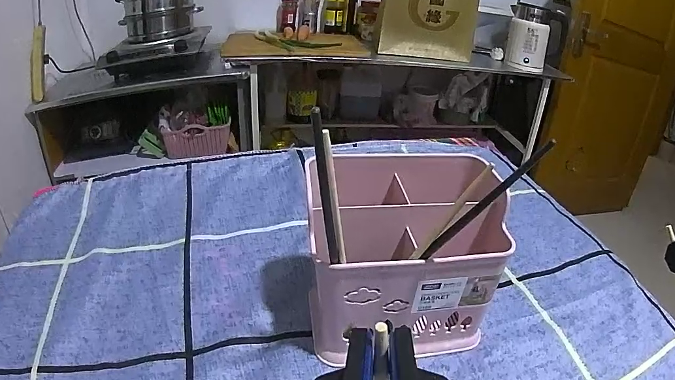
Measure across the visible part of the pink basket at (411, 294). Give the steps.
Real size ≈ 15.1 cm
Edge pixels: (311, 250), (515, 241)
Size in the image = √((515 − 311)² + (250 − 241)²) = 204 px
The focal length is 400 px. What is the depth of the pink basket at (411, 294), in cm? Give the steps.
Depth = focal length × real size ÷ size in the image = 400 × 15.1 ÷ 204 = 29.6 cm
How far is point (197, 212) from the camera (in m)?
0.451
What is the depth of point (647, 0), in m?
1.218
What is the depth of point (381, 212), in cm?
29.1
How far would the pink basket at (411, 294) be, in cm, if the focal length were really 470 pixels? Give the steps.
Depth = focal length × real size ÷ size in the image = 470 × 15.1 ÷ 204 = 34.8 cm
